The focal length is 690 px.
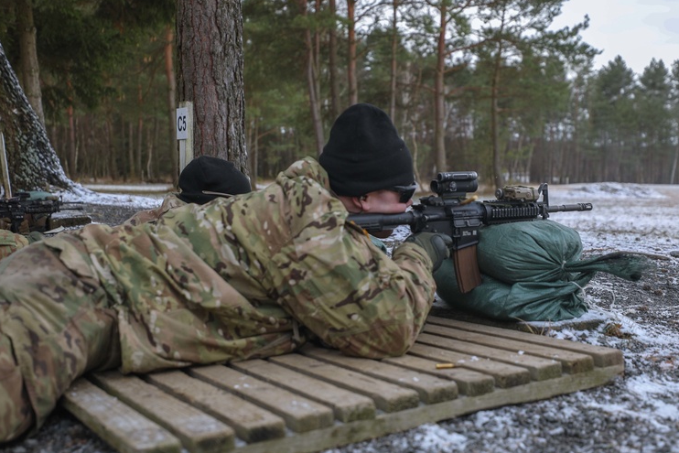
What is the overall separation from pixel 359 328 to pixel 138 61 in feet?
107

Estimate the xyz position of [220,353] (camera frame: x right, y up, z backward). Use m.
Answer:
(-0.51, -0.55, -3.01)

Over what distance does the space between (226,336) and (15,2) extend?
14.8m

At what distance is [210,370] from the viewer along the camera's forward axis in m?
2.97

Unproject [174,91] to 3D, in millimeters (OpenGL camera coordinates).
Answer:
(-5865, 4788, -25031)

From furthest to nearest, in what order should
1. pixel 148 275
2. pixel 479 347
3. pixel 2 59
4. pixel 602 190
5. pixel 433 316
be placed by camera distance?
1. pixel 602 190
2. pixel 2 59
3. pixel 433 316
4. pixel 479 347
5. pixel 148 275

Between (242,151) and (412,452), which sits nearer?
(412,452)

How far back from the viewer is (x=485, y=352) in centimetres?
323

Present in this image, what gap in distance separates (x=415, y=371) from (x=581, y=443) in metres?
0.74

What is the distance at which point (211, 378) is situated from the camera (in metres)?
2.84

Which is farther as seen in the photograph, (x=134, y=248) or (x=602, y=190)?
(x=602, y=190)

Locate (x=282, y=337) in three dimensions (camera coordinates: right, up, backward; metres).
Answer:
(-0.26, -0.50, -3.17)

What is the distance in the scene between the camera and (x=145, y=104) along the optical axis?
3607 cm

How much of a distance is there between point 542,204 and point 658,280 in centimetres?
242

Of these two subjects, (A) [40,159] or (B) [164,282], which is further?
(A) [40,159]

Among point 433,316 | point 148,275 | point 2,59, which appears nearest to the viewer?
point 148,275

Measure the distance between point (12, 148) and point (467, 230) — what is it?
9.82 meters

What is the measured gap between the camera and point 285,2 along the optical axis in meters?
22.7

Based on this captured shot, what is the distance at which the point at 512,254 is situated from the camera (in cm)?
401

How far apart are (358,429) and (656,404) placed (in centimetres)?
134

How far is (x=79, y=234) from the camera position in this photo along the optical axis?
295 centimetres

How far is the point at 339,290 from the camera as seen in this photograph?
2.84 metres

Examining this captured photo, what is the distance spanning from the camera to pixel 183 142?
602 centimetres
